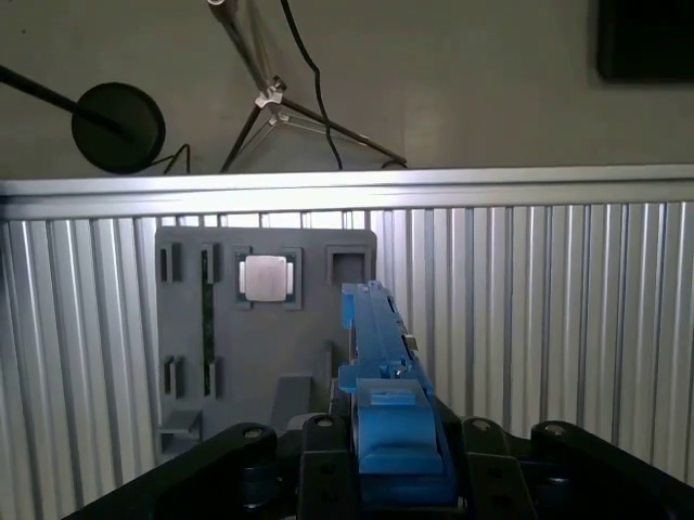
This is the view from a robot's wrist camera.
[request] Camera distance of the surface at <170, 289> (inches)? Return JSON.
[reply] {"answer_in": 15.7}
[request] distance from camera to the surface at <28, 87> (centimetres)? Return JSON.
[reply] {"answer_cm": 82.6}
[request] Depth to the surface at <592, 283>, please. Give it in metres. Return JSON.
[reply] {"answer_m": 0.438}
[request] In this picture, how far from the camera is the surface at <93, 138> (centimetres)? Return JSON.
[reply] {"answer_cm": 117.3}
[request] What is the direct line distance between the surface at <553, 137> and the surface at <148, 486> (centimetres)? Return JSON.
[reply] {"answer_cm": 137.7}
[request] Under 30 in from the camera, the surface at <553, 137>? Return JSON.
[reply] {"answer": false}
